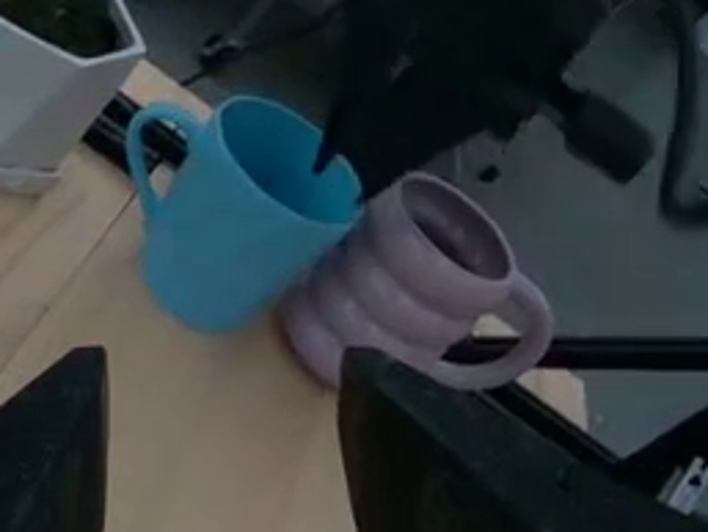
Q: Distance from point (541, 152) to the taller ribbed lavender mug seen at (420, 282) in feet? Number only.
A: 11.9
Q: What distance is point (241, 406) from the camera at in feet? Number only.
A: 1.5
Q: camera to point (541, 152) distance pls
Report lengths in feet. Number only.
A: 13.0
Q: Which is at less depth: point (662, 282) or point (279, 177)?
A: point (279, 177)
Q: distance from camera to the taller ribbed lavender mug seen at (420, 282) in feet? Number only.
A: 1.5
